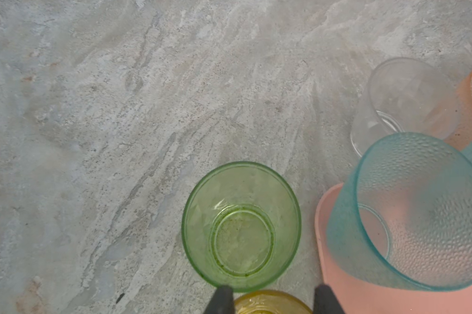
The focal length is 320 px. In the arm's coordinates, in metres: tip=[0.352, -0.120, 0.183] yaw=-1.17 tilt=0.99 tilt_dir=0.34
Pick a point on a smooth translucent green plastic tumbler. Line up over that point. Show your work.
Smooth translucent green plastic tumbler: at (241, 225)
Going straight down, the gripper lands at: (259, 308)
Offset right in the image ≈ -0.013 m
Offset up in the image ≈ 0.059 m
Image right, in the arm's axes = (cos(yaw), sin(yaw)) = (cos(-1.17), sin(-1.17)) = (0.390, -0.921)
Image up, in the arm's axes = (-sin(yaw), cos(yaw)) = (0.921, 0.390)
Move = offset right × image right + offset up × image up = -0.013 × (0.390, -0.921) + 0.059 × (0.921, 0.390) = (0.049, 0.035) m
Goal = tip + move = (0.352, -0.120) + (0.049, 0.035) = (0.401, -0.085) m
Distance to move = √(0.049² + 0.035²) = 0.060 m
Lined up to begin with (within 0.02 m)? 0.060 ≥ 0.02, so no
